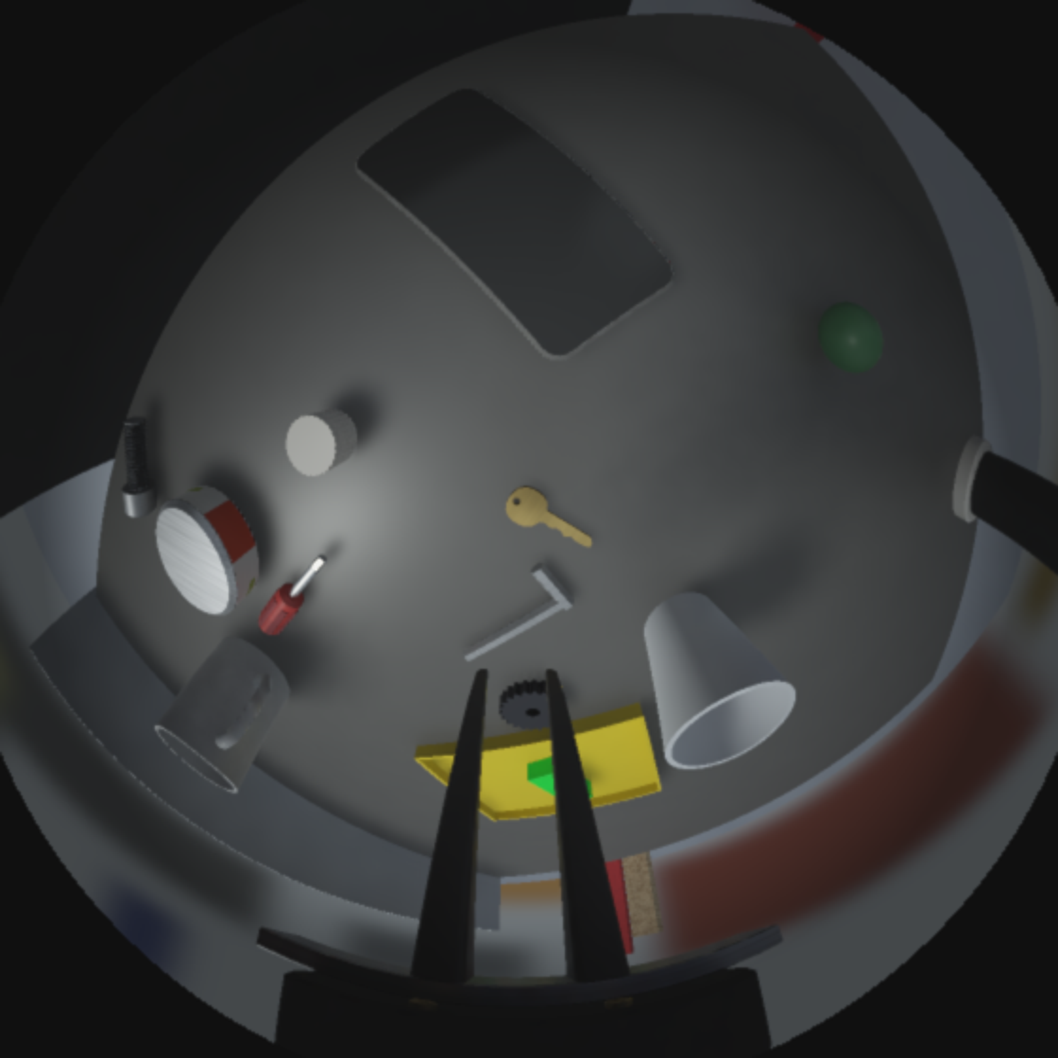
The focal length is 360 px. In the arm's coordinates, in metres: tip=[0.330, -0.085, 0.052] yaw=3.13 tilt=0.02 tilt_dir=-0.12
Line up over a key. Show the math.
Key: at (537, 512)
Where the gripper would land: (520, 570)
Offset right in the picture ~ 0.009 m
Offset up in the picture ~ 0.034 m
Picture right, in the arm's axes = (cos(yaw), sin(yaw)) = (cos(3.13), sin(3.13)) = (-1.000, 0.012)
Picture up, in the arm's axes = (-sin(yaw), cos(yaw)) = (-0.012, -1.000)
Move = offset right * picture right + offset up * picture up = 0.009 * (-1.000, 0.012) + 0.034 * (-0.012, -1.000) = (-0.009, -0.034) m
Target = tip + move = (0.330, -0.085) + (-0.009, -0.034) = (0.321, -0.119) m
Distance to move = sqrt((-0.009)**2 + (-0.034)**2) = 0.035 m
Lined up to begin with (within 0.02 m)? 0.035 >= 0.02, so no
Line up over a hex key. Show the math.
Hex key: at (529, 616)
Where the gripper would land: (520, 570)
Offset right in the picture ~ 0.005 m
Offset up in the picture ~ -0.028 m
Picture right, in the arm's axes = (cos(yaw), sin(yaw)) = (cos(3.13), sin(3.13)) = (-1.000, 0.012)
Picture up, in the arm's axes = (-sin(yaw), cos(yaw)) = (-0.012, -1.000)
Move = offset right * picture right + offset up * picture up = 0.005 * (-1.000, 0.012) + (-0.028) * (-0.012, -1.000) = (-0.005, 0.028) m
Target = tip + move = (0.330, -0.085) + (-0.005, 0.028) = (0.325, -0.057) m
Distance to move = sqrt((-0.005)**2 + 0.028**2) = 0.028 m
Lined up to begin with (within 0.02 m)? 0.028 >= 0.02, so no
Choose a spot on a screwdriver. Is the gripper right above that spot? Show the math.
Screwdriver: at (288, 601)
Where the gripper would land: (520, 570)
Offset right in the picture ~ -0.145 m
Offset up in the picture ~ -0.020 m
Picture right, in the arm's axes = (cos(yaw), sin(yaw)) = (cos(3.13), sin(3.13)) = (-1.000, 0.012)
Picture up, in the arm's axes = (-sin(yaw), cos(yaw)) = (-0.012, -1.000)
Move = offset right * picture right + offset up * picture up = -0.145 * (-1.000, 0.012) + (-0.020) * (-0.012, -1.000) = (0.145, 0.018) m
Target = tip + move = (0.330, -0.085) + (0.145, 0.018) = (0.475, -0.067) m
Distance to move = sqrt(0.145**2 + 0.018**2) = 0.146 m
Lined up (within 0.02 m)? 0.146 >= 0.02, so no
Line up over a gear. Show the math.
Gear: at (524, 699)
Where the gripper would land: (520, 570)
Offset right in the picture ~ 0.003 m
Offset up in the picture ~ -0.097 m
Picture right, in the arm's axes = (cos(yaw), sin(yaw)) = (cos(3.13), sin(3.13)) = (-1.000, 0.012)
Picture up, in the arm's axes = (-sin(yaw), cos(yaw)) = (-0.012, -1.000)
Move = offset right * picture right + offset up * picture up = 0.003 * (-1.000, 0.012) + (-0.097) * (-0.012, -1.000) = (-0.002, 0.097) m
Target = tip + move = (0.330, -0.085) + (-0.002, 0.097) = (0.328, 0.012) m
Distance to move = sqrt((-0.002)**2 + 0.097**2) = 0.097 m
Lined up to begin with (within 0.02 m)? 0.097 >= 0.02, so no
